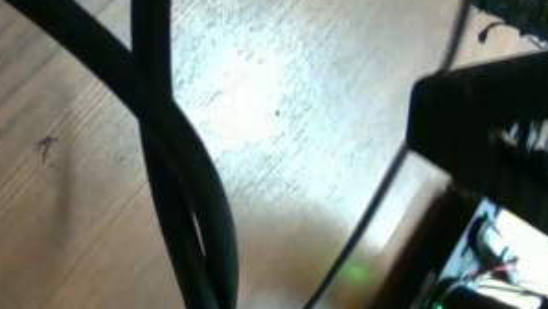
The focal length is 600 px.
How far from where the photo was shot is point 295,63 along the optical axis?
13.16 inches

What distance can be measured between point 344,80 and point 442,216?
17.8cm

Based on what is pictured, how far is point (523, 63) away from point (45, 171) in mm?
194

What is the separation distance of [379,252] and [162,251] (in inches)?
7.92

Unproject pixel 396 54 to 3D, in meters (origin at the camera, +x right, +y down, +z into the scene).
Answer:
(0.080, -0.067, 0.404)

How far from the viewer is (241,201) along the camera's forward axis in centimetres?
32.7

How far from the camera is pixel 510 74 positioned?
0.326ft

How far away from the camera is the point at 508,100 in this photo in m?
0.101

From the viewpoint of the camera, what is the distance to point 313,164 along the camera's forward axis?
365 millimetres

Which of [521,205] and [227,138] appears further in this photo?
[227,138]

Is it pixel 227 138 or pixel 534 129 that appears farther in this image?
pixel 227 138

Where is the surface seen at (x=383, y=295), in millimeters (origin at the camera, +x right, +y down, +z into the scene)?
(81, 106, 461)

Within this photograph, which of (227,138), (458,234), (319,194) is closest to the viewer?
(227,138)

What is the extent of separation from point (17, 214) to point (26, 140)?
3.0cm

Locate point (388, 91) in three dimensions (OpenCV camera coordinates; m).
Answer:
(0.076, -0.043, 0.408)

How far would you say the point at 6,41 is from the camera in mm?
215

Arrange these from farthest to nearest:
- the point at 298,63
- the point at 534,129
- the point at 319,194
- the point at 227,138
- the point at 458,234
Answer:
1. the point at 458,234
2. the point at 319,194
3. the point at 298,63
4. the point at 227,138
5. the point at 534,129

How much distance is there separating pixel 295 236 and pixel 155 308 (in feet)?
0.343

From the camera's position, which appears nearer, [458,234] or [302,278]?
[302,278]

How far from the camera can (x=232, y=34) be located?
295mm

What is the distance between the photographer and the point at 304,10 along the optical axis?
330 millimetres

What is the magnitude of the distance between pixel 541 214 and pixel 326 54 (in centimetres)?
25.5

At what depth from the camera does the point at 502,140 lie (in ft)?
0.345
